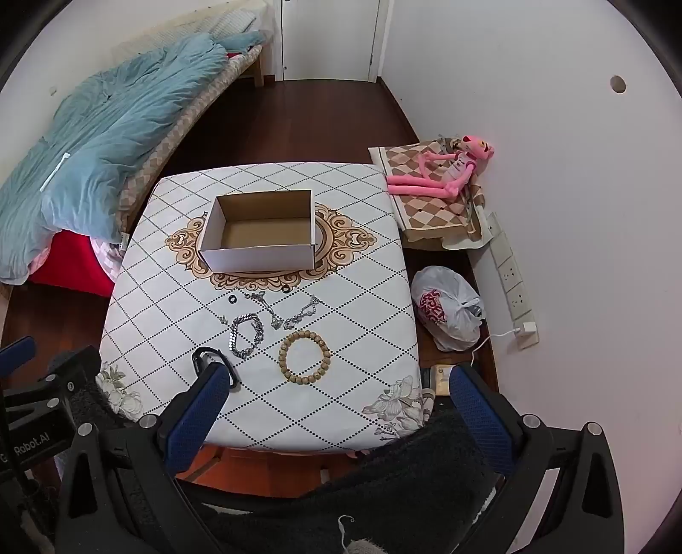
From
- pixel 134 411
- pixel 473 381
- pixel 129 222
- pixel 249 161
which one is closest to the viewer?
pixel 473 381

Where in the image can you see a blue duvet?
[94, 141]

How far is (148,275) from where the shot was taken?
1.336ft

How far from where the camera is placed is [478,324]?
74.1 centimetres

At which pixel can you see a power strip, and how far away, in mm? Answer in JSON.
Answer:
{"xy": [511, 281], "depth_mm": 671}

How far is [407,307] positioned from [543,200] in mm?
506

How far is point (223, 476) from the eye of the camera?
0.60 meters

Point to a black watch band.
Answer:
(233, 374)

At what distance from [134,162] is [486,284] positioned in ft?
3.87

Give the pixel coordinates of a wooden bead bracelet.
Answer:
(303,357)

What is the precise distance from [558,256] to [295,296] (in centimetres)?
62.1

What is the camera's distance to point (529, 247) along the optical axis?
23.10 inches

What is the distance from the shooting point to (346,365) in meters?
0.37

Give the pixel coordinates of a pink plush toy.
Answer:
[448, 171]

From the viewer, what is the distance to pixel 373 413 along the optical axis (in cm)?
34.0

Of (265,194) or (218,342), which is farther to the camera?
(265,194)

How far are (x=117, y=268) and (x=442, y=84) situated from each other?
1462mm

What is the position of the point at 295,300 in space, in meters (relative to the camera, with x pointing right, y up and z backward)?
(-0.069, -0.017, -0.410)

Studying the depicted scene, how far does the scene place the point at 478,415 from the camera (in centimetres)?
8.1

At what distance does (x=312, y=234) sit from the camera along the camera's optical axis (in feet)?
1.25

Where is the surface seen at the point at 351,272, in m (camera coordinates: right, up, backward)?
(0.020, 0.029, -0.439)

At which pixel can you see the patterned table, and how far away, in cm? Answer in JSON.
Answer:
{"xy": [362, 298], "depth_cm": 41.8}
